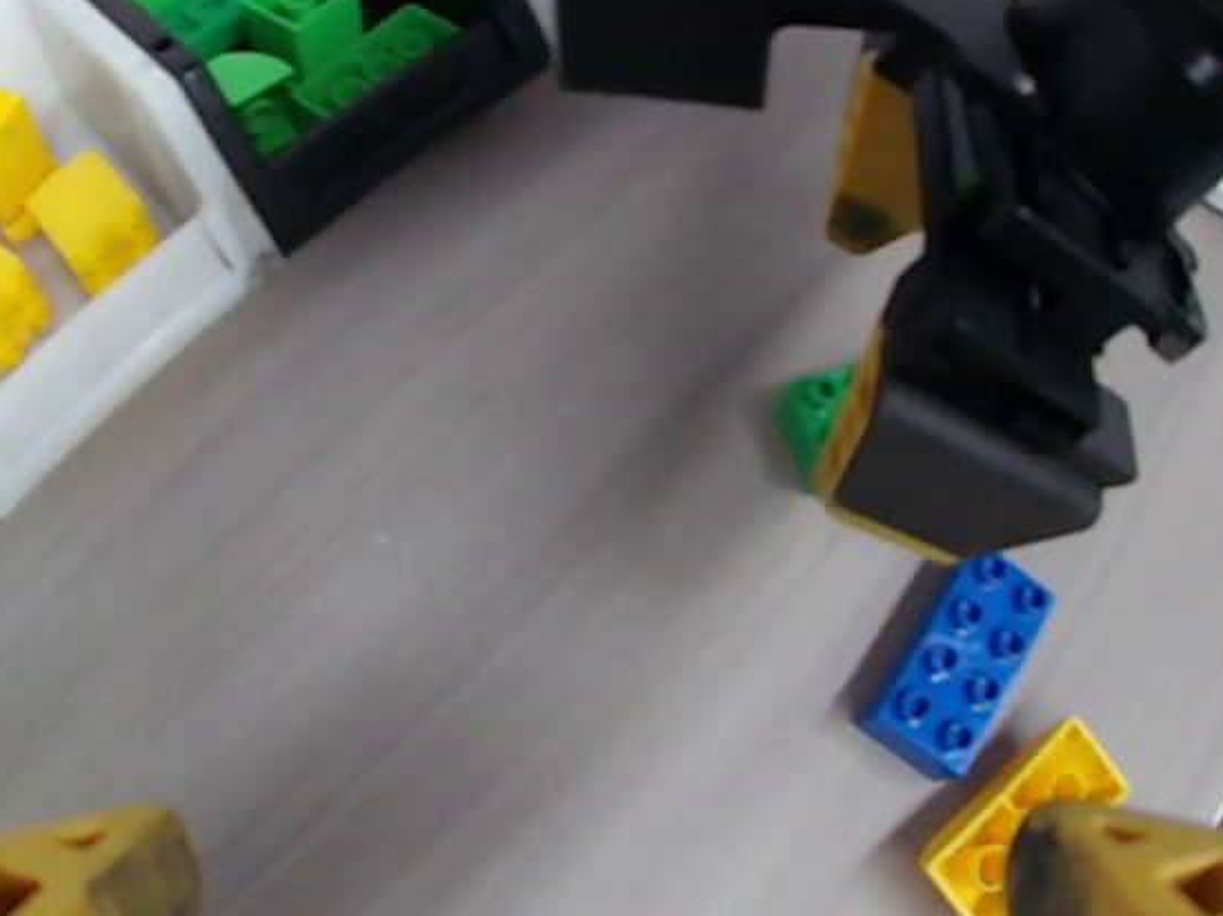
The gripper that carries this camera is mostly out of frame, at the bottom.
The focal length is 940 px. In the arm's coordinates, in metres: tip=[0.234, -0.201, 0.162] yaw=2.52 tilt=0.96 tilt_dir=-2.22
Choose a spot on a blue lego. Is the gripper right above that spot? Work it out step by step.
Blue lego: at (932, 714)
Spot straight below the gripper: (553, 878)
Error right in the picture ≈ 0.101 m
Error up in the picture ≈ 0.039 m
Picture right, in the arm's axes = (cos(yaw), sin(yaw)) = (cos(2.52), sin(2.52)) = (-0.813, 0.582)
Picture up, in the arm's axes = (-sin(yaw), cos(yaw)) = (-0.582, -0.813)
Move = error right × picture right + error up × picture up = 0.101 × (-0.813, 0.582) + 0.039 × (-0.582, -0.813) = (-0.105, 0.027) m
Target = tip + move = (0.234, -0.201) + (-0.105, 0.027) = (0.129, -0.174) m
Length of the move = √((-0.105)² + 0.027²) = 0.108 m
Lined up (within 0.02 m)? 0.108 ≥ 0.02, so no
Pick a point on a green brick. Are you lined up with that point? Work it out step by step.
Green brick: at (303, 14)
Spot straight below the gripper: (553, 878)
Error right in the picture ≈ -0.097 m
Error up in the picture ≈ 0.273 m
Picture right, in the arm's axes = (cos(yaw), sin(yaw)) = (cos(2.52), sin(2.52)) = (-0.813, 0.582)
Picture up, in the arm's axes = (-sin(yaw), cos(yaw)) = (-0.582, -0.813)
Move = error right × picture right + error up × picture up = -0.097 × (-0.813, 0.582) + 0.273 × (-0.582, -0.813) = (-0.080, -0.278) m
Target = tip + move = (0.234, -0.201) + (-0.080, -0.278) = (0.154, -0.479) m
Length of the move = √((-0.080)² + (-0.278)²) = 0.289 m
Lined up (within 0.02 m)? 0.289 ≥ 0.02, so no
